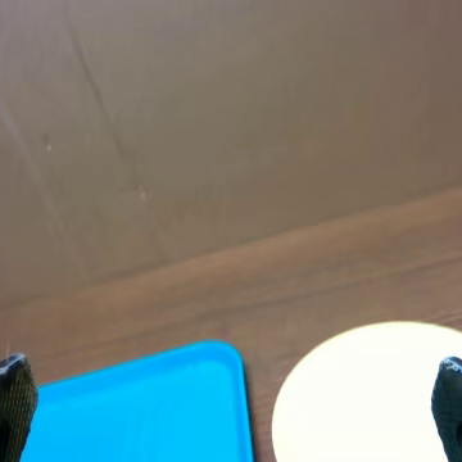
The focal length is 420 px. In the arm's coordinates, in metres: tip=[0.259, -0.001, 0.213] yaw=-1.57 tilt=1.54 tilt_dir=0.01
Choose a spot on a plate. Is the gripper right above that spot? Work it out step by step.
Plate: at (377, 384)
Spot straight below the gripper: below the image
Gap right in the image ≈ 0.056 m
Gap up in the image ≈ 0.180 m
Image right, in the arm's axes = (cos(yaw), sin(yaw)) = (cos(-1.57), sin(-1.57)) = (0.001, -1.000)
Image up, in the arm's axes = (-sin(yaw), cos(yaw)) = (1.000, 0.001)
Move = gap right · image right + gap up · image up = 0.056 · (0.001, -1.000) + 0.180 · (1.000, 0.001) = (0.180, -0.056) m
Target = tip + move = (0.259, -0.001) + (0.180, -0.056) = (0.439, -0.057) m
Distance to move = √(0.180² + (-0.056)²) = 0.189 m
Lined up (within 0.02 m)? 0.189 ≥ 0.02, so no
